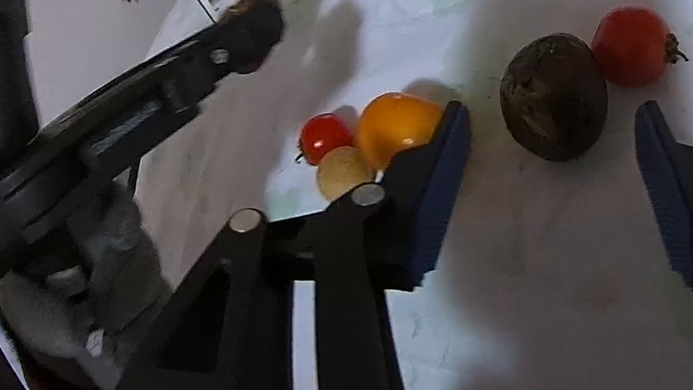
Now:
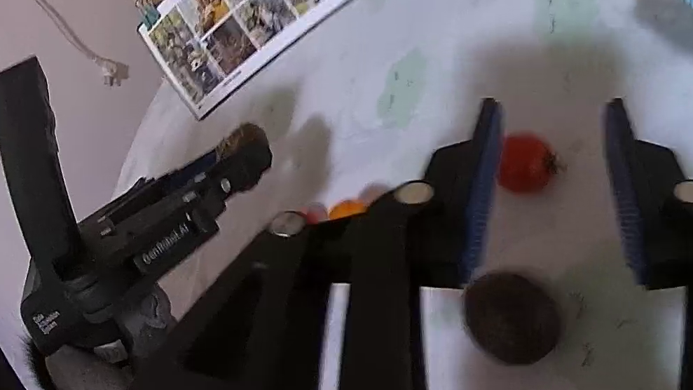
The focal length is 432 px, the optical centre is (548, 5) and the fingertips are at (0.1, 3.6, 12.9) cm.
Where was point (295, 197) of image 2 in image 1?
[318, 97]
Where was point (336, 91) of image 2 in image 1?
out of view
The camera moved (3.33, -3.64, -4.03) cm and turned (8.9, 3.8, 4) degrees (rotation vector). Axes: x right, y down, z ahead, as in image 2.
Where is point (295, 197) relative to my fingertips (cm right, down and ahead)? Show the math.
Same point in image 1: (318, 97)
Lens distortion: too large to triangulate
Estimated depth ≈ 24.3 cm
Right of the camera ≈ -17.8 cm
Down from the camera ≈ 13.5 cm
From the fingertips = (right, down, depth) - fingertips = (-17.8, 13.5, 24.3) - (0.1, 3.6, 12.9) = (-17.9, 9.9, 11.4) cm
Would the fingertips close on that exact spot? no
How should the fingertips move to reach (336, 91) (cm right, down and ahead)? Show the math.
Same point in image 1: out of view, so can't triangulate
Estimated depth ≈ 31.3 cm
Right of the camera ≈ -17.1 cm
Down from the camera ≈ 6.9 cm
From the fingertips = (right, down, depth) - fingertips = (-17.1, 6.9, 31.3) - (0.1, 3.6, 12.9) = (-17.2, 3.3, 18.4) cm
Would the fingertips close on that exact spot? no
